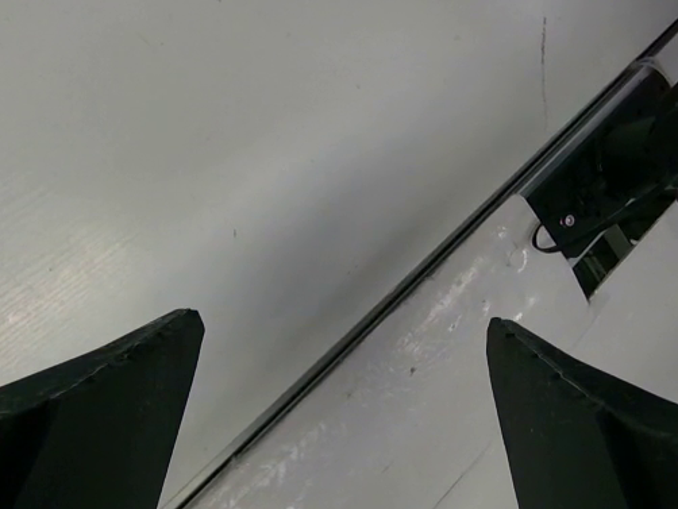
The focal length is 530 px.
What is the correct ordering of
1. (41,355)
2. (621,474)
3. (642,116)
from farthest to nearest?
(642,116) → (41,355) → (621,474)

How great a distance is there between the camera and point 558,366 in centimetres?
10.0

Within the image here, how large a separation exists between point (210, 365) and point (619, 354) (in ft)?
1.228

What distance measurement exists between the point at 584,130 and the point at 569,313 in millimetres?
165

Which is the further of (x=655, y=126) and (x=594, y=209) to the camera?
(x=594, y=209)

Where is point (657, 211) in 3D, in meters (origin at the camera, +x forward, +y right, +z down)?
(0.507, 0.313, -0.043)

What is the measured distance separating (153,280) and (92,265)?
3.8 cm

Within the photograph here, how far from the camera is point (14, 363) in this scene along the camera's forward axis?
332 millimetres

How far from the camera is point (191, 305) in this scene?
36.6cm

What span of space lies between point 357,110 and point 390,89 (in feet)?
0.111

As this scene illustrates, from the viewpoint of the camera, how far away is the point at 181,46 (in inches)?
14.43

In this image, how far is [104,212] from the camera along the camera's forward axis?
1.146 ft

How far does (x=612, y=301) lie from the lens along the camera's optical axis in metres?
0.485

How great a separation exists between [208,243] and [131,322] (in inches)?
2.83

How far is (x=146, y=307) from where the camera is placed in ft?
1.169

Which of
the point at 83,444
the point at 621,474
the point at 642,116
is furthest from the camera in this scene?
the point at 642,116

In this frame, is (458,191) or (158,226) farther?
(458,191)

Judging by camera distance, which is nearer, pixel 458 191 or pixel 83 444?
pixel 83 444

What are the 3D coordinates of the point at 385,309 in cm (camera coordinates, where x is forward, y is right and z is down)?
(41.2, 3.7, 4.3)

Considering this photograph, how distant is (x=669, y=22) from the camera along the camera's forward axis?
0.513m

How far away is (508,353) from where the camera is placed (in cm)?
12.5

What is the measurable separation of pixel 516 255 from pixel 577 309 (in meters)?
0.084

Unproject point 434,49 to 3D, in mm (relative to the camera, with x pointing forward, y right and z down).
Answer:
(428, 77, -166)
